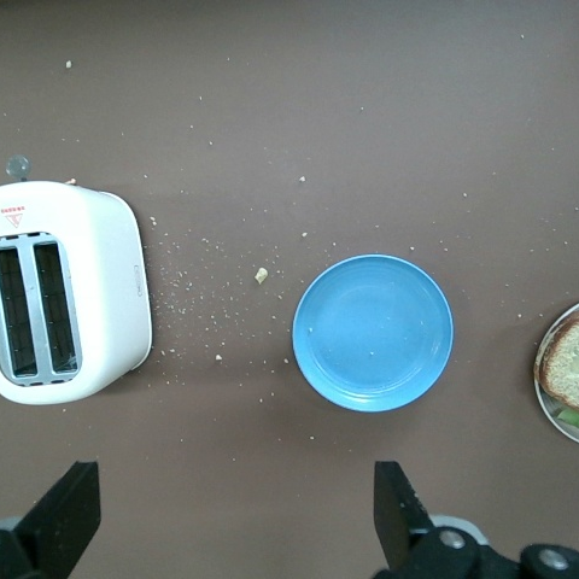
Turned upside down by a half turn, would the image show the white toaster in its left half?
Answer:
no
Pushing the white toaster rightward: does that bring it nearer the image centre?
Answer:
yes
